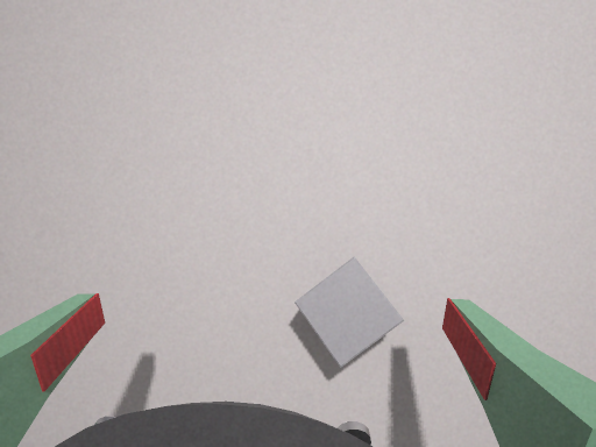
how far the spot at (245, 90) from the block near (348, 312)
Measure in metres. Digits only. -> 0.136
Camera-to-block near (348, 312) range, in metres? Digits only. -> 0.138
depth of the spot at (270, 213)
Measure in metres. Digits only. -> 0.183
